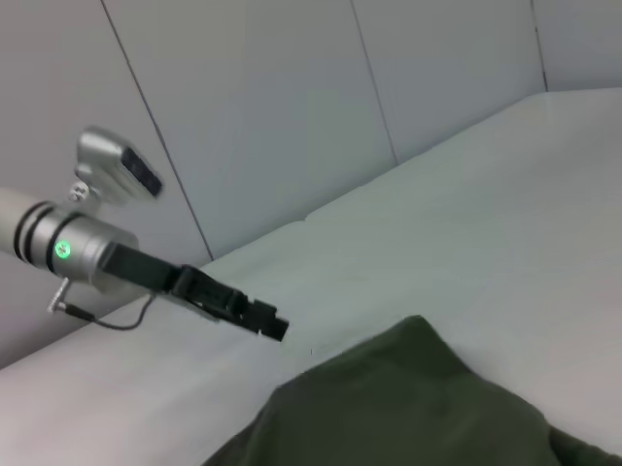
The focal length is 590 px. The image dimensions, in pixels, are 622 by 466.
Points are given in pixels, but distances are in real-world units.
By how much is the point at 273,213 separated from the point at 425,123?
345 mm

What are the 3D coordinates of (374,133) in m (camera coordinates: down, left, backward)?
(-0.181, -0.103, -1.051)

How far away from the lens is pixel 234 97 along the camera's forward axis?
2.983 feet

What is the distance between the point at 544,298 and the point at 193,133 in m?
0.57

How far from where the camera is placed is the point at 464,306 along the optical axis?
561mm

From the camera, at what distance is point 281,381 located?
1.798ft

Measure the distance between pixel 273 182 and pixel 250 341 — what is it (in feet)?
1.27

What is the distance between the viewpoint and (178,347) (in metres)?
0.69

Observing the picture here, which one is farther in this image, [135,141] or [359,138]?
[359,138]

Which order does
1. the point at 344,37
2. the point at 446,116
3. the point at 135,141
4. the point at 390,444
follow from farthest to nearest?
the point at 446,116 → the point at 344,37 → the point at 135,141 → the point at 390,444

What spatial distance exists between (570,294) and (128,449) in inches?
16.37

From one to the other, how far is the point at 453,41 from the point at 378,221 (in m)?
0.44

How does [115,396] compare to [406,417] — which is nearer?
[406,417]

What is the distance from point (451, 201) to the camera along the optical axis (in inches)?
32.46

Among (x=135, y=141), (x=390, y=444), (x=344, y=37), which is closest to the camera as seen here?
(x=390, y=444)

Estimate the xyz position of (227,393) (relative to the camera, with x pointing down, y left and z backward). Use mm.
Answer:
(151, 85, -562)

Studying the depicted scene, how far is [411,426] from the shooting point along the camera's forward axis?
432 mm

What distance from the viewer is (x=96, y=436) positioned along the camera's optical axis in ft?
1.87

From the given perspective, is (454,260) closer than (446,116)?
Yes

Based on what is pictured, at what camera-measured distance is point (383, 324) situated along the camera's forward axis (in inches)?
22.66

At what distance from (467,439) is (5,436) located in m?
0.49

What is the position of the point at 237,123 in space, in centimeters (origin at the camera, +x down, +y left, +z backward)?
(-17.4, 12.4, -92.1)

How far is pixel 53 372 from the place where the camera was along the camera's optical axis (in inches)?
28.96
